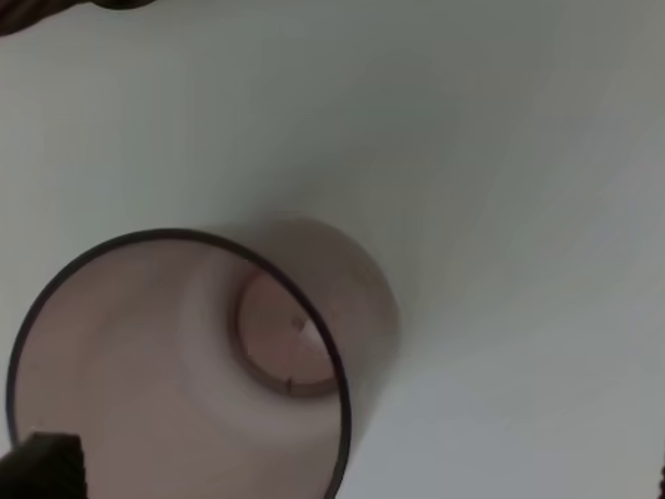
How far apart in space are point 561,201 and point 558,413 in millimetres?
62

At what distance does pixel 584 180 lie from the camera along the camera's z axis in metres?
0.256

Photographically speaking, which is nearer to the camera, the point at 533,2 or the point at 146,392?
the point at 146,392

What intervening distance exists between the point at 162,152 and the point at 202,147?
13 mm

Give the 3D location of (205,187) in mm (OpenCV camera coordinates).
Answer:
(-39, -19, 279)

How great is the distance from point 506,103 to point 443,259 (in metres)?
0.049

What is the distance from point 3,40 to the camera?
0.948 ft

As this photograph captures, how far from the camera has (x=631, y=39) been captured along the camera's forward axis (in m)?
0.250

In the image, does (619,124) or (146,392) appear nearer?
(146,392)

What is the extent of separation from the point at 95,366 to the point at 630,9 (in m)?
0.170

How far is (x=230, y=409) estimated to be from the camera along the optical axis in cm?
26.2

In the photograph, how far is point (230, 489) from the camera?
8.50 inches

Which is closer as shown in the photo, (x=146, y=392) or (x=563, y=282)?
(x=146, y=392)

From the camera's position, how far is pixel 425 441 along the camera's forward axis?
0.899ft

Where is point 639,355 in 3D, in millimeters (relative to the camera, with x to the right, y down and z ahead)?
(88, 30, 259)

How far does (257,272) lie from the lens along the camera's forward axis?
0.279m

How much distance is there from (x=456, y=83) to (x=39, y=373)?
141 mm

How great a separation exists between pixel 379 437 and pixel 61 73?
0.494ft

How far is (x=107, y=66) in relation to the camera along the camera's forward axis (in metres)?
0.282

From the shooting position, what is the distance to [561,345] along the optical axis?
10.35 inches

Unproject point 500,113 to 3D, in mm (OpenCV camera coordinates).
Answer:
(49, -39, 259)
